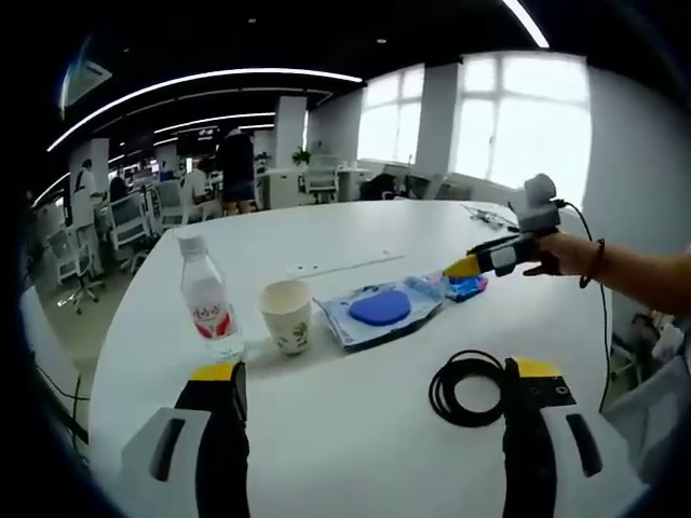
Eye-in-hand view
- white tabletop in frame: yep
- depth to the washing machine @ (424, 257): not found
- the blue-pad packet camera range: 360 millimetres
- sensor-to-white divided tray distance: no white divided tray visible
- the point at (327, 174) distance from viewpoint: 3113 millimetres
